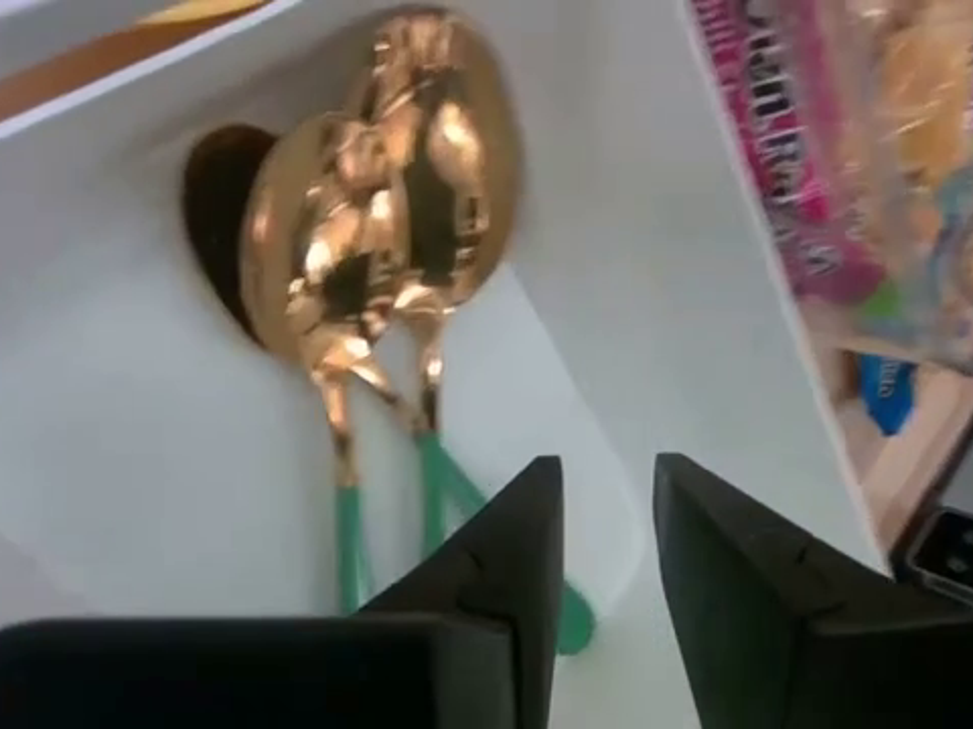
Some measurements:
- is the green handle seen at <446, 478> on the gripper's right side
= No
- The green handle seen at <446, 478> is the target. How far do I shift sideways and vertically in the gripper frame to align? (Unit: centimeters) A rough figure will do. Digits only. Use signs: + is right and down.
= (-4, 4)
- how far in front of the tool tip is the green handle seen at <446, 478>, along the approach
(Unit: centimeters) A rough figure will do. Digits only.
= 6
